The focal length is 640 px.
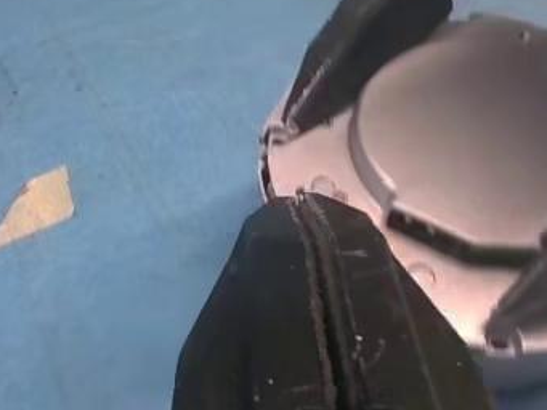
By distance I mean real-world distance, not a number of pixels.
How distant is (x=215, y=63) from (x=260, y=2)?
48mm

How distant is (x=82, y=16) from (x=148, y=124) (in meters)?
0.093

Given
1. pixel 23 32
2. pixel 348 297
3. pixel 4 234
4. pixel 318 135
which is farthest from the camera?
pixel 23 32

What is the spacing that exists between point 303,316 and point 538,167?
0.085 m

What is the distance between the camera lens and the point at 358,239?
0.258 feet

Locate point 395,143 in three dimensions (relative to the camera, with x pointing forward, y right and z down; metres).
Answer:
(0.140, 0.026, -0.014)

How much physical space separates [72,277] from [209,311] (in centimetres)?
11.1

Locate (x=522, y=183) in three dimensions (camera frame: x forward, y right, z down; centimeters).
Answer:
(13.2, 5.0, -0.5)

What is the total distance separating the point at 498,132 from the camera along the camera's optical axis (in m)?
0.140

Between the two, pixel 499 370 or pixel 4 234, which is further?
pixel 4 234

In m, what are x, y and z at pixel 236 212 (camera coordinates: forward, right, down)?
(0.191, -0.011, 0.002)

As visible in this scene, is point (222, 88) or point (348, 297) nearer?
point (348, 297)

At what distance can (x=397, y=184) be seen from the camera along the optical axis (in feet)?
0.439

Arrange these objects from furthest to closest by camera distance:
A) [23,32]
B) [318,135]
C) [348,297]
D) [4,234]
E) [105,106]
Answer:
[23,32]
[105,106]
[4,234]
[318,135]
[348,297]

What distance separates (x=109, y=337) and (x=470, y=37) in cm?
11.8

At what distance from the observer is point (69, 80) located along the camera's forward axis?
0.814ft

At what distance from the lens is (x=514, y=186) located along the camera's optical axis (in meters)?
0.132

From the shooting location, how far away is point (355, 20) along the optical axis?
0.145m

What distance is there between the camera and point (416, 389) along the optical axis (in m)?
0.062

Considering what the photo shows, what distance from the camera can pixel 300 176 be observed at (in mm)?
144

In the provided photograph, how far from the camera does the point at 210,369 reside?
0.070 metres

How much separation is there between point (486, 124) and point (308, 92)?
0.040m

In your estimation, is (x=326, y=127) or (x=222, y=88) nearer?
(x=326, y=127)
